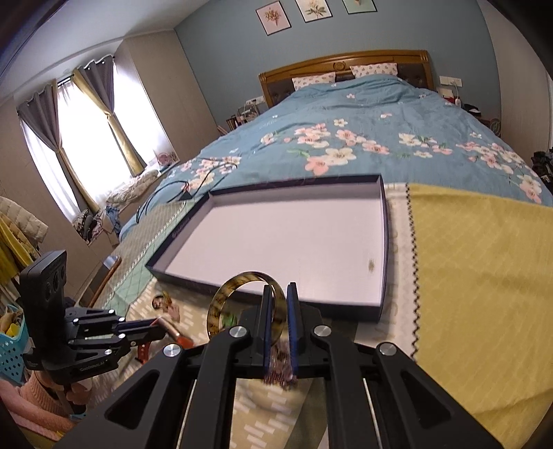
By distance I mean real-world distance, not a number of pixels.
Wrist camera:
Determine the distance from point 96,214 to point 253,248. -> 2.319 m
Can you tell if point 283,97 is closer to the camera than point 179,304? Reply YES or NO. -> NO
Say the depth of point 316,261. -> 0.219 m
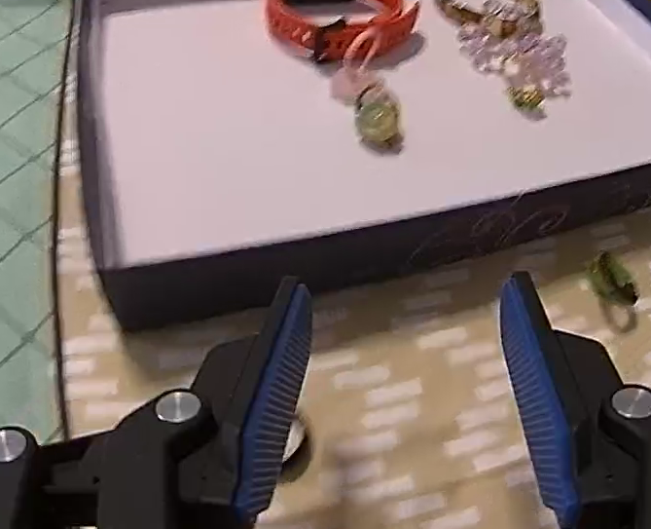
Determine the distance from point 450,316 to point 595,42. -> 0.211 m
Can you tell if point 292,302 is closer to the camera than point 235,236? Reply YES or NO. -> YES
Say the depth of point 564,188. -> 0.182 m
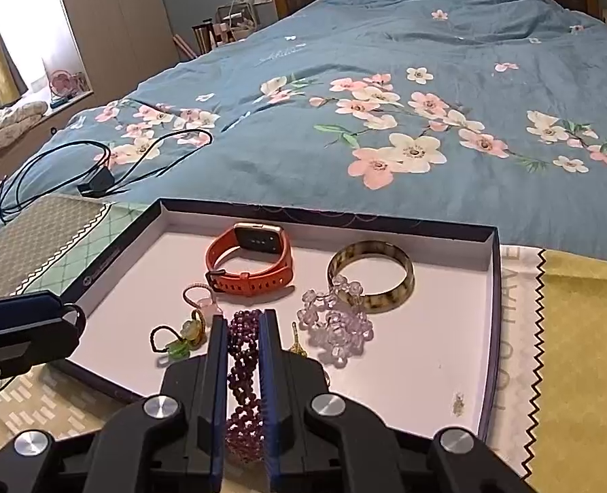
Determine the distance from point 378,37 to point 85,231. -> 1.026 m
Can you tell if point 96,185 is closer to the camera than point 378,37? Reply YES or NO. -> YES
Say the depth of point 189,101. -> 1.073 m
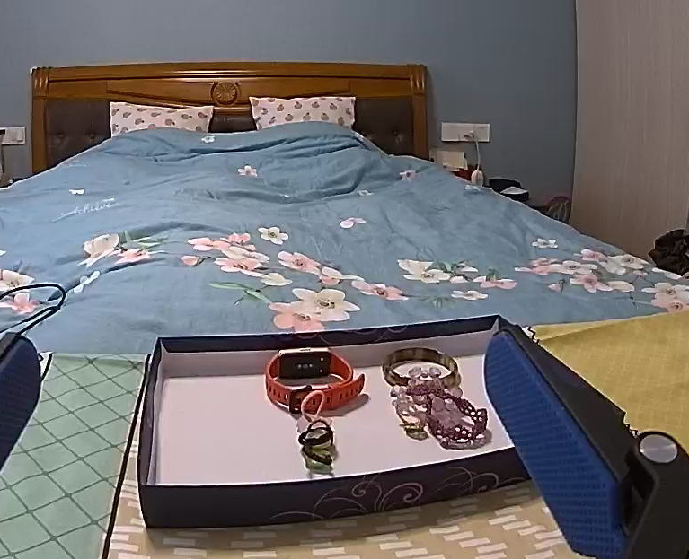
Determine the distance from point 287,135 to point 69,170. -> 0.846 m
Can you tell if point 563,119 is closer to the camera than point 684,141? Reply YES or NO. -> NO
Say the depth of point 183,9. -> 2.191 m
